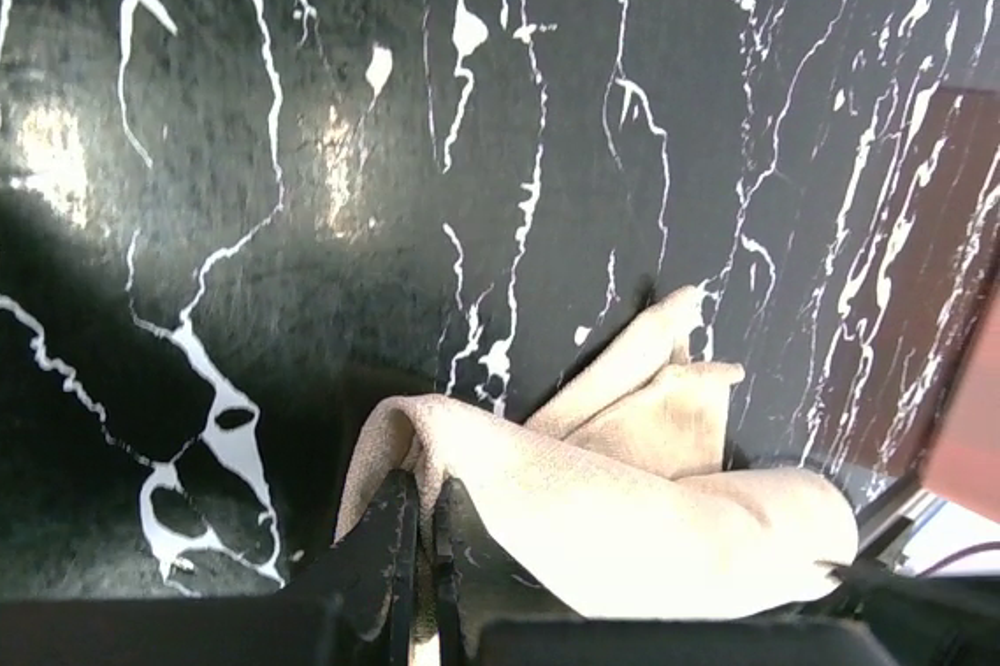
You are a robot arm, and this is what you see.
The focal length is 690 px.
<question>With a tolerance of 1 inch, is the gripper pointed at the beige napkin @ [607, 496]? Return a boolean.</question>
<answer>false</answer>
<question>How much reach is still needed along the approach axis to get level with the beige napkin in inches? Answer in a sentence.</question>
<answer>The approach-axis offset between the TCP and the beige napkin is 0.7 inches.</answer>
